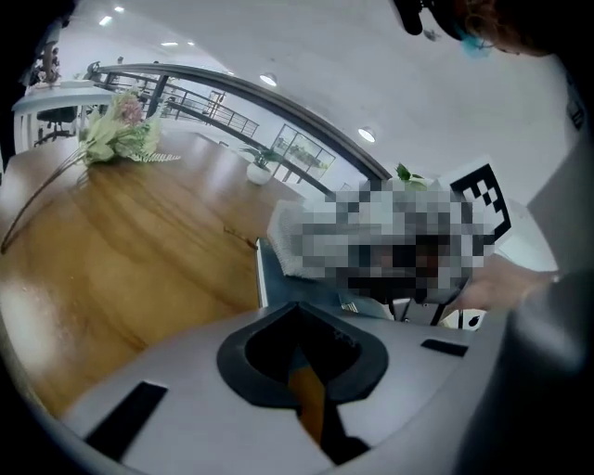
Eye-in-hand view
Need depth of pixel column 299, row 212 from the camera. About 0.147m from the camera.
how far away is pixel column 219, row 122 from the camera in this shot Somewhere near 0.510m.
What is the depth value of pixel column 306, row 130? The depth is 0.488m.
Is pixel column 356, row 155 more distant from the camera than 0.2m? Answer yes or no. Yes
What's the camera depth reading for pixel column 176, row 222? About 0.127m.
How far back from the lens is pixel column 204, row 166? The depth is 0.251m.
